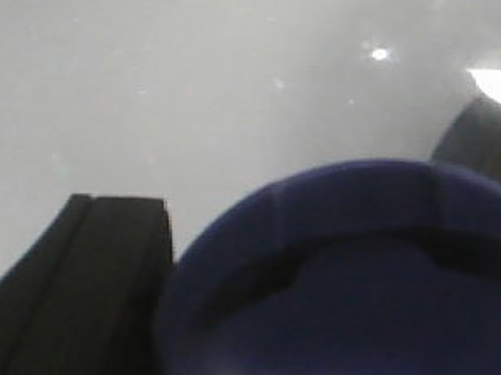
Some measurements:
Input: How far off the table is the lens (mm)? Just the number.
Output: 308
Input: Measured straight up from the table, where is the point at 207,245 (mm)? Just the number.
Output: 211
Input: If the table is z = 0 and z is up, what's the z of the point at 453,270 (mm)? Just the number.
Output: 212
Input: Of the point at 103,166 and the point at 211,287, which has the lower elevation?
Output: point at 103,166
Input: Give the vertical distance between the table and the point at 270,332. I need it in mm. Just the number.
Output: 210
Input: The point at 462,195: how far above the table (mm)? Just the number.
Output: 214
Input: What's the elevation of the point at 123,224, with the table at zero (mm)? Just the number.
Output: 204
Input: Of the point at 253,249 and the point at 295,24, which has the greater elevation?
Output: point at 253,249
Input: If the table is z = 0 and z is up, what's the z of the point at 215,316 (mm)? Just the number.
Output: 210
